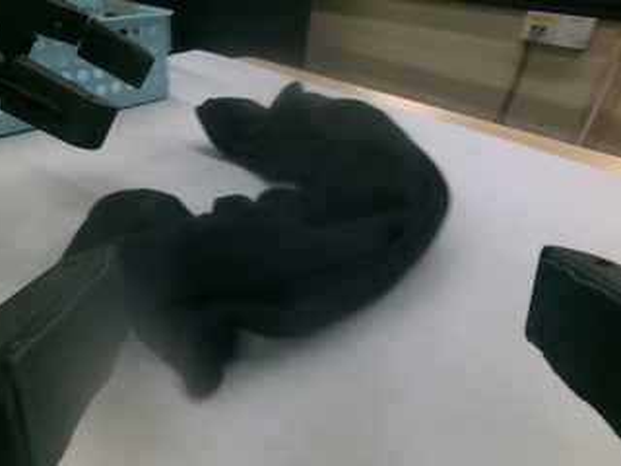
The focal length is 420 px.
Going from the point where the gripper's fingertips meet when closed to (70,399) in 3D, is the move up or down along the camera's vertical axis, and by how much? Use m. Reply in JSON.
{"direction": "down", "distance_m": 0.021}

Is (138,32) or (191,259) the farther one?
(138,32)

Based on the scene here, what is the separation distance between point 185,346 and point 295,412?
5.2 cm

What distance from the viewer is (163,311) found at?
17.2cm

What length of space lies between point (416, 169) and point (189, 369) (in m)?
0.149

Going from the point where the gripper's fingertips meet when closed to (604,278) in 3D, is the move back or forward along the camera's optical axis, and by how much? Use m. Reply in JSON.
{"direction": "back", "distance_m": 0.034}

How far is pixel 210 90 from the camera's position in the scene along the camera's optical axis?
476 mm

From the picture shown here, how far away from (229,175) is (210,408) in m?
0.190

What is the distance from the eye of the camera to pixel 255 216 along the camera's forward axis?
17.6 cm

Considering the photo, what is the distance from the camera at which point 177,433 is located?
0.495ft

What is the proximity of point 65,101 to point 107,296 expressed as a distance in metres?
0.118

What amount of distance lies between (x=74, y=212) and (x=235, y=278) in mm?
149

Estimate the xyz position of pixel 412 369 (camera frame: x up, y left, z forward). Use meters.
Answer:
(-0.059, -0.043, 0.184)

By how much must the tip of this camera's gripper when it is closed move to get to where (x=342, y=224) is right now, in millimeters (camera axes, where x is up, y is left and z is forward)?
(11, -13, 94)

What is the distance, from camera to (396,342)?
0.195 meters

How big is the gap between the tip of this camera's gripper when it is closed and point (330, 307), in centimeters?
7.9

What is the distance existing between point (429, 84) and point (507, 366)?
1481 millimetres

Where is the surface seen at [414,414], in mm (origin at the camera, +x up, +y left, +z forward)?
(-71, -40, 166)

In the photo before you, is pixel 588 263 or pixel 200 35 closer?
pixel 588 263

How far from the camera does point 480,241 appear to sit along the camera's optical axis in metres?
0.267

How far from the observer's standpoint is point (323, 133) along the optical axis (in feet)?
0.833

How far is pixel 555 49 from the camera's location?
1.266 metres

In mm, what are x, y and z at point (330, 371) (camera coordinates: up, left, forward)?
(-59, -8, 179)

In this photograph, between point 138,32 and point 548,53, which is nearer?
point 138,32

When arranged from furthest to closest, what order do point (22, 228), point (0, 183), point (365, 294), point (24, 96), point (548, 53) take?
point (548, 53) → point (0, 183) → point (22, 228) → point (365, 294) → point (24, 96)

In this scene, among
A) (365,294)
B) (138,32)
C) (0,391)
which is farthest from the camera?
(138,32)

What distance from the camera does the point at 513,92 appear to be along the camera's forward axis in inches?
54.32
